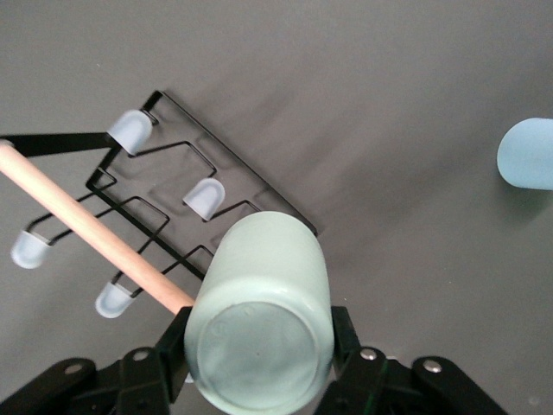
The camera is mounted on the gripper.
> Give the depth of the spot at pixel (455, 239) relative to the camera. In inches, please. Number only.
15.2
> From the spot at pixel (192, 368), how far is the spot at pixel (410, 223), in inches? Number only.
12.5
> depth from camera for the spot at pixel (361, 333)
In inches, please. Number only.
16.2
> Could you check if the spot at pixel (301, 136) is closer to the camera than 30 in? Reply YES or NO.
YES
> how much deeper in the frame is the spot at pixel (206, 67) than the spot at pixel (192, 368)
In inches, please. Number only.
8.4
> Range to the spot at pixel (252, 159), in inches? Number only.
14.2
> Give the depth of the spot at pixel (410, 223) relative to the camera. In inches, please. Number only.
15.0
